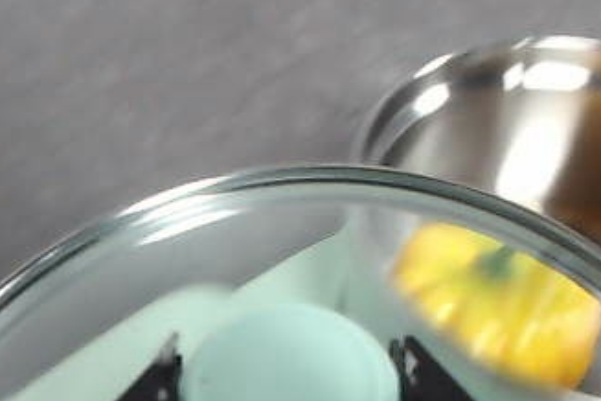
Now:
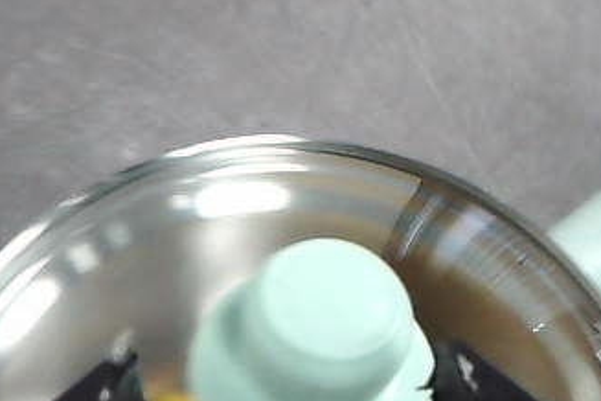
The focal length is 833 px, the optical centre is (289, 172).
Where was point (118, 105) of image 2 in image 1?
[381, 41]
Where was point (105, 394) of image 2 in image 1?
on the gripper
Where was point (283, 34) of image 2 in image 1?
out of view
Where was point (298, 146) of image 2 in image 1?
[571, 36]
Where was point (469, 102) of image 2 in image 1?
out of view
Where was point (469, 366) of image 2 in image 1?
on the gripper
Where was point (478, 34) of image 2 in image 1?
out of view
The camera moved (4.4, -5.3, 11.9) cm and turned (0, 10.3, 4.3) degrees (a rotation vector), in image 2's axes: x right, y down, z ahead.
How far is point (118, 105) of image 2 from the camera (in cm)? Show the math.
Match in image 1: (381, 41)
Lens distortion: small
Corrected for the turn = (381, 41) rotated by (0, -10.3, -4.3) degrees = (221, 40)
Parallax in x = 221 − 118 = 103 px
Pixels from centre = 221 − 289 = -68 px
Depth = (focal length × move right − pixels from centre × move ahead) ÷ parallax = (833 × 4.4 − (-68) × 11.9) ÷ 103 = (3665.2 − (-809.2)) ÷ 103 = 4474.4 ÷ 103 = 43.4 cm
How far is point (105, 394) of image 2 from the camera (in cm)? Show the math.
Match in image 1: it moves with the camera, so can't triangulate
Depth ≈ 10.4 cm
